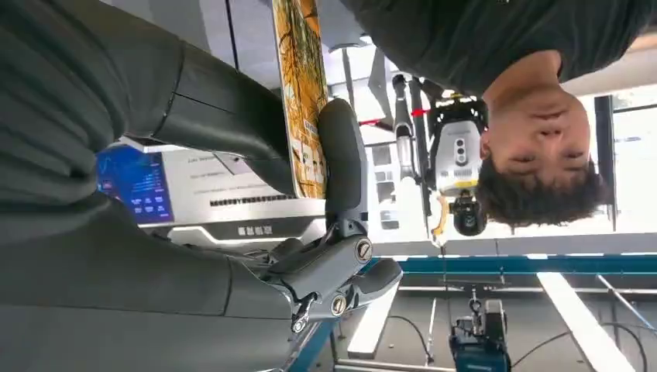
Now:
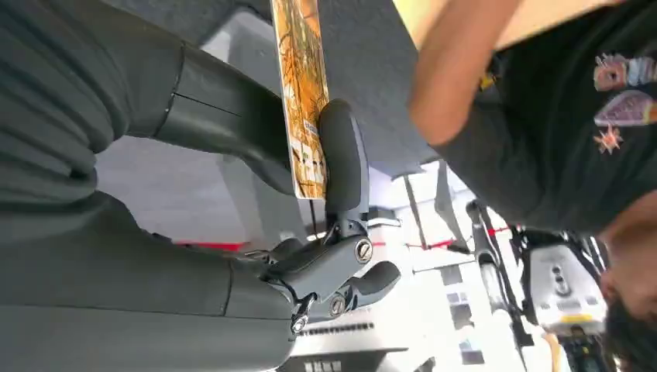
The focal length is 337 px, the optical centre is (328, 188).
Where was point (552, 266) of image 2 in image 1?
[457, 139]
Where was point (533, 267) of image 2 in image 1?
[441, 140]
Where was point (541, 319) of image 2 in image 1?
[439, 184]
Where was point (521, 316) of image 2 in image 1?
[424, 182]
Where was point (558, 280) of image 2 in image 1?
[460, 151]
